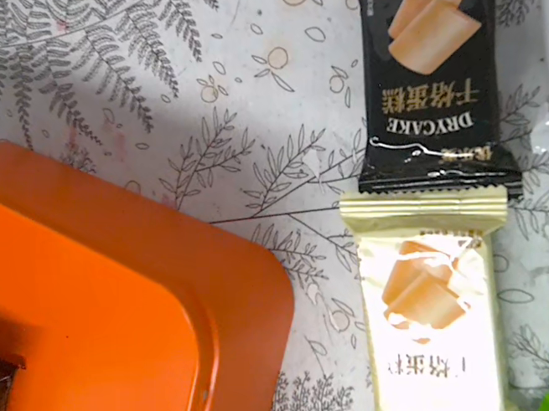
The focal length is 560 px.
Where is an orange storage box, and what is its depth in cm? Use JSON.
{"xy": [3, 252], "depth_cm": 27.8}
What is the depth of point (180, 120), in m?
0.237
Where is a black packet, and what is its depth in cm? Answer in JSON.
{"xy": [427, 112], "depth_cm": 18.0}
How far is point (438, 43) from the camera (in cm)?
17.8
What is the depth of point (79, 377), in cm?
26.2
